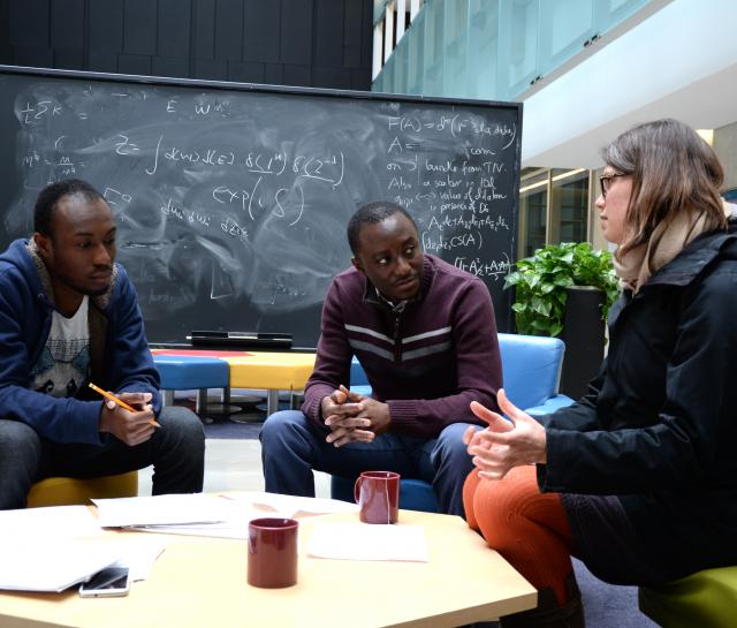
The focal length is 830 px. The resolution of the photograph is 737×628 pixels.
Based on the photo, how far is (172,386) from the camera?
13.2 feet

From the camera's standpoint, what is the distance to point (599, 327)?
15.2ft

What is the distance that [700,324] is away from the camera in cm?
132

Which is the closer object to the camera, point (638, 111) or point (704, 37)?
point (704, 37)

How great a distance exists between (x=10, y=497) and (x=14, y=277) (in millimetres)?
586

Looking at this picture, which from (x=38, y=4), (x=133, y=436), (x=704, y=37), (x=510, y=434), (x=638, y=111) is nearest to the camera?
(x=510, y=434)

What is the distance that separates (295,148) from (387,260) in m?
2.58

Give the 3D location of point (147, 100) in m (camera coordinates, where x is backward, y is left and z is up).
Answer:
(-4.54, 1.21, 1.17)

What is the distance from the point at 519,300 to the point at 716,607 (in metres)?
3.47

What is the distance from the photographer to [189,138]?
15.0 feet

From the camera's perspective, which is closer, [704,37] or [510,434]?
[510,434]

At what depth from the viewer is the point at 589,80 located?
5.71m

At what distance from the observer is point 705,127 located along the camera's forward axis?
18.9ft

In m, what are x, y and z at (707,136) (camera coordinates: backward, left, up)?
(-6.40, -2.62, 1.37)

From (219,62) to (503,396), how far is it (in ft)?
30.9

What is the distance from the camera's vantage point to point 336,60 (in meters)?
10.4

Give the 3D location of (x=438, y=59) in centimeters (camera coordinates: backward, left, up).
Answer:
(-846, -71, 260)

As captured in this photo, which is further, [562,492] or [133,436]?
[133,436]

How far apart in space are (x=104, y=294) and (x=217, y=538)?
106 centimetres

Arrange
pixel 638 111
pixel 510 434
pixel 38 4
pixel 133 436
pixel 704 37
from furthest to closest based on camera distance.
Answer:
pixel 38 4, pixel 638 111, pixel 704 37, pixel 133 436, pixel 510 434

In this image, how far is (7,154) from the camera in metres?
4.47

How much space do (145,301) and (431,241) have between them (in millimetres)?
1648

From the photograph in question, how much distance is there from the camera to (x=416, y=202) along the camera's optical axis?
468 centimetres
